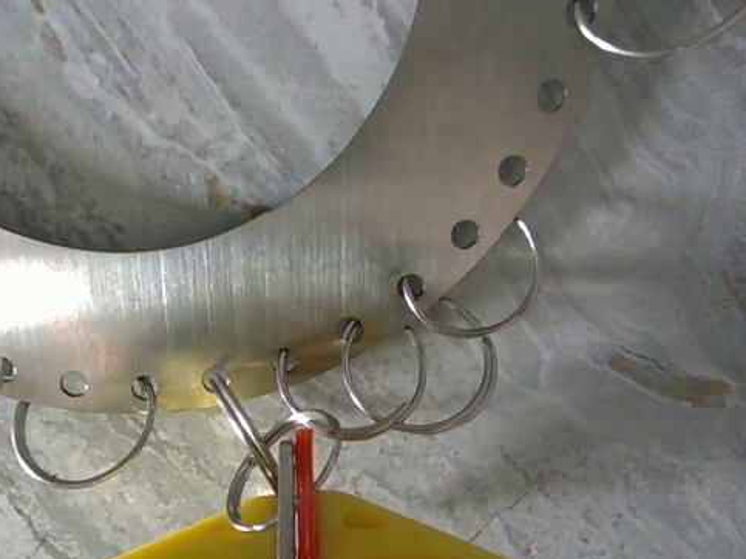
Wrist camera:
how far r the fingers from the red-headed key seen at (303, 505)
Answer in a sentence.

That's about 0.026 meters.

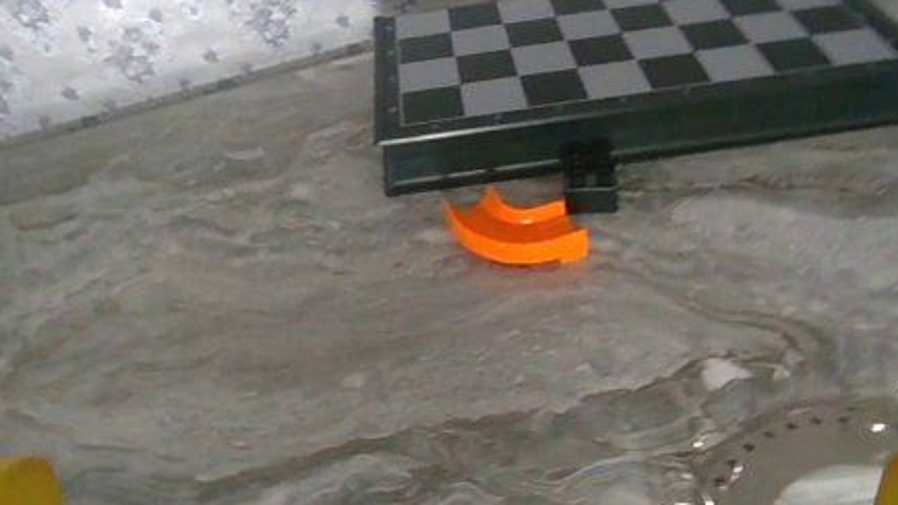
how far r the fingers from the wreath seen at (754, 477)
Answer in a sentence.

That's about 0.291 meters.

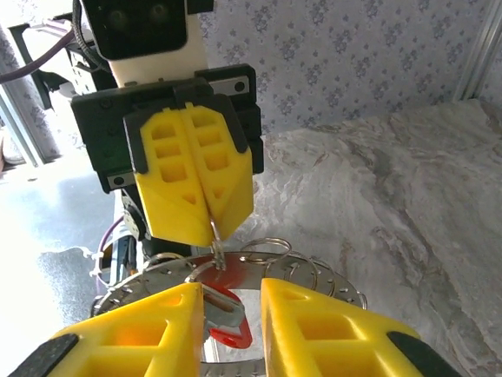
how far r the fingers from the red key seen at (226, 318)
Answer in a sentence.

That's about 0.041 meters.

